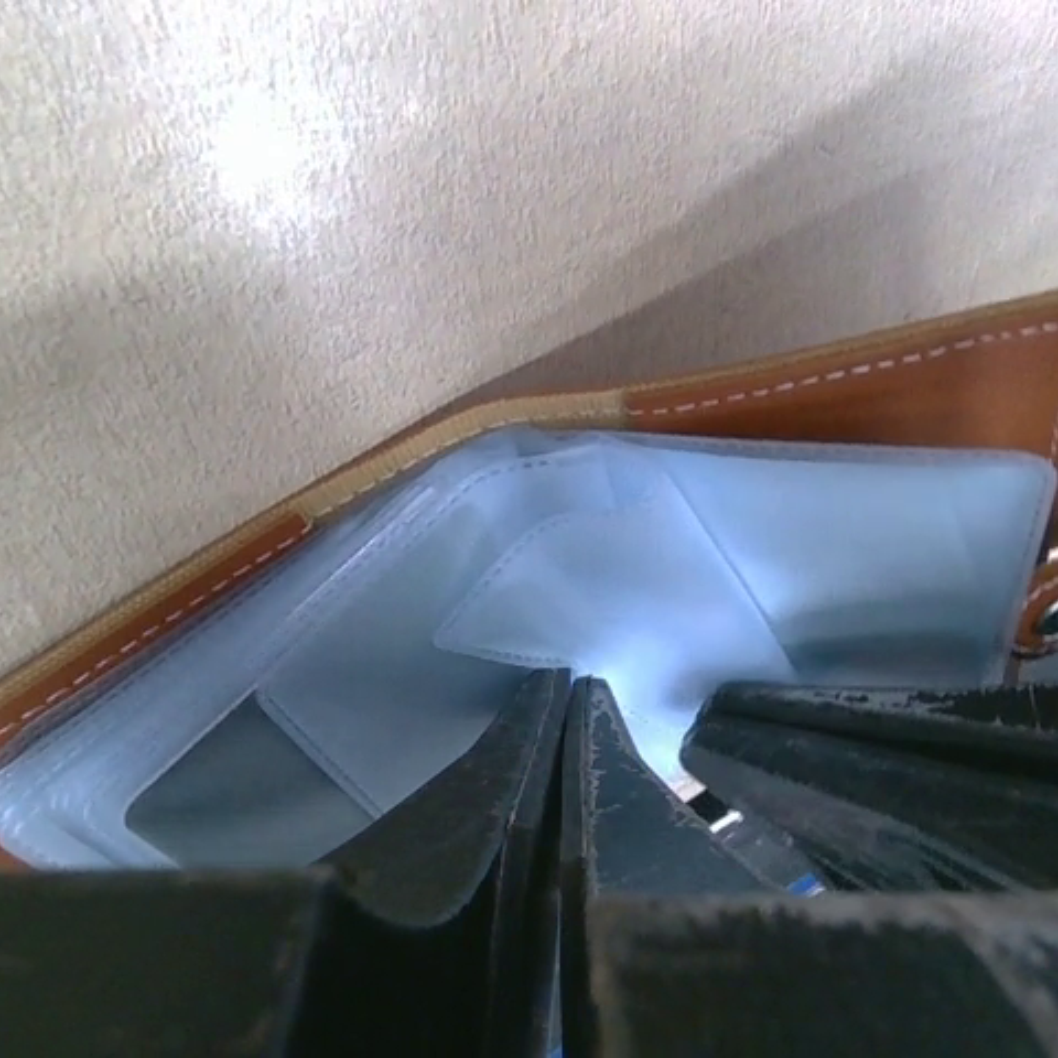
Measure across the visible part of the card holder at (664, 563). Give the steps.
Physical size ≈ 12.7 cm
Edges: (64, 721), (1050, 503)
Apparent size = sqrt((1050 - 64)^2 + (721 - 503)^2) = 1010 px
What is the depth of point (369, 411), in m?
0.113
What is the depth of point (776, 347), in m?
0.147
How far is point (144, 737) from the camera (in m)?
0.114
